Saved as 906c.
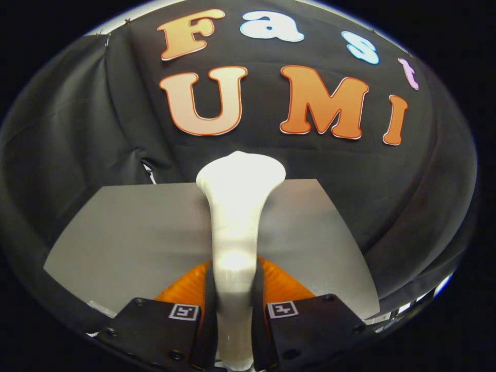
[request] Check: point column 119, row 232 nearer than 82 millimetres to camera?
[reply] No.
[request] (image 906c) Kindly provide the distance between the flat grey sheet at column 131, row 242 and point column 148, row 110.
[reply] Approximately 708 millimetres.
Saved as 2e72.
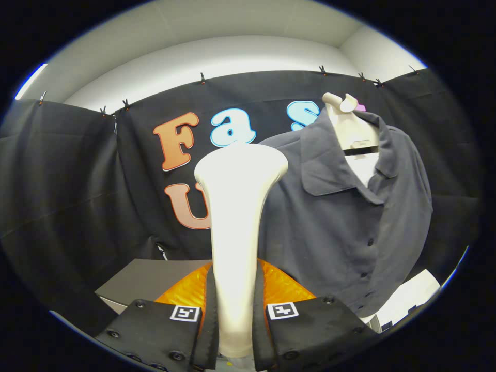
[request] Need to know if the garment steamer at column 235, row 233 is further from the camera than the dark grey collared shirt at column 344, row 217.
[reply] No.
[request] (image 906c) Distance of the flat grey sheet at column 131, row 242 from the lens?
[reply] Approximately 184 millimetres.
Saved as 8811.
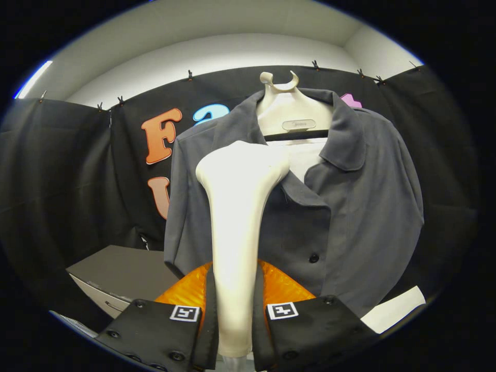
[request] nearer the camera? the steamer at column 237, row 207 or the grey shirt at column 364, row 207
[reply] The steamer.
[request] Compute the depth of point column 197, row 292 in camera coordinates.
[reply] Approximately 84 millimetres.
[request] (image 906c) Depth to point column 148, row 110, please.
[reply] Approximately 593 millimetres.
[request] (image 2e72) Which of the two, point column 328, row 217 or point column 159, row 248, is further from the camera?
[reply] Point column 159, row 248.
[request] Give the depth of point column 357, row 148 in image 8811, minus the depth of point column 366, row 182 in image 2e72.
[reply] -51 millimetres.
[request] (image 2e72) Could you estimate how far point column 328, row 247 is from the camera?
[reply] Approximately 252 millimetres.
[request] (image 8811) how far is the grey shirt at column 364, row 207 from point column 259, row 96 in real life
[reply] Approximately 259 millimetres.
